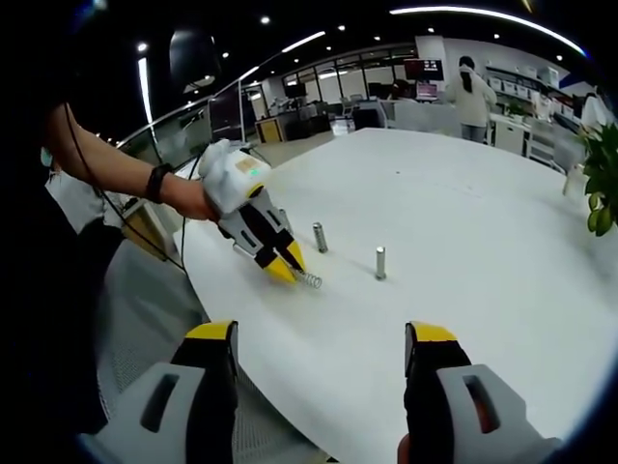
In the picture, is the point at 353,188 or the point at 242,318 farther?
the point at 353,188

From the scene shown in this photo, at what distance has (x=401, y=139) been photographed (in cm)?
82.2

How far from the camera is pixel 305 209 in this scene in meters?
0.486

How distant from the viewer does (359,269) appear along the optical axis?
311 millimetres

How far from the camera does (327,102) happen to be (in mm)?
5019

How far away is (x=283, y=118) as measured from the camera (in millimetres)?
4547

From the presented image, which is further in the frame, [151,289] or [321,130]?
[321,130]

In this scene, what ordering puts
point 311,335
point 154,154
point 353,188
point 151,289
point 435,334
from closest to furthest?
point 435,334
point 311,335
point 151,289
point 353,188
point 154,154

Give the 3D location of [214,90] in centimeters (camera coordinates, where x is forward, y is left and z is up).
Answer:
(436.9, 304.7, 434.6)

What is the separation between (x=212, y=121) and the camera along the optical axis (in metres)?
0.711

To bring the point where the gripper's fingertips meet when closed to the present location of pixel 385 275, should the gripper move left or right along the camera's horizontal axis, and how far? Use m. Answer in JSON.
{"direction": "right", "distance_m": 0.096}

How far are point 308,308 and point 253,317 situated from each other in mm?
85

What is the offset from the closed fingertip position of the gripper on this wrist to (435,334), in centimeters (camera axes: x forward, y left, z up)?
(-5.9, -4.5, 2.1)

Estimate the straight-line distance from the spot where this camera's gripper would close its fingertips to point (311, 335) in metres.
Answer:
0.133

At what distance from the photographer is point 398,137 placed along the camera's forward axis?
861 millimetres

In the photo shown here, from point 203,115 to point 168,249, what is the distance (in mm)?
4873

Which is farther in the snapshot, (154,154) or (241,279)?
(154,154)

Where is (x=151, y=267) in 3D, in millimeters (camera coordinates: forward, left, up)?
(304, 329, -61)

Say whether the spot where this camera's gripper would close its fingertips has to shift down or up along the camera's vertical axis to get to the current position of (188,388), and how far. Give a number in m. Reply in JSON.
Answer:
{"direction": "up", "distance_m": 0.019}

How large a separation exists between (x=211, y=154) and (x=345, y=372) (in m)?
0.277

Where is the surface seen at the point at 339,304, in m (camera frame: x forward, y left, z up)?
(0.269, -0.030, -0.094)

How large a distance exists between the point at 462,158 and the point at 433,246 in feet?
1.712

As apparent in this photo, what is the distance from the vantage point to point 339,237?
1.244 feet

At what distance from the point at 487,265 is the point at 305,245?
33.0cm

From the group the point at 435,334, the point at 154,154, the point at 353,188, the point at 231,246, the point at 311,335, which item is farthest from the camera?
the point at 154,154

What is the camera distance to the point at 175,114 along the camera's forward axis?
413.8 cm

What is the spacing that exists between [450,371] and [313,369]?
0.666 feet
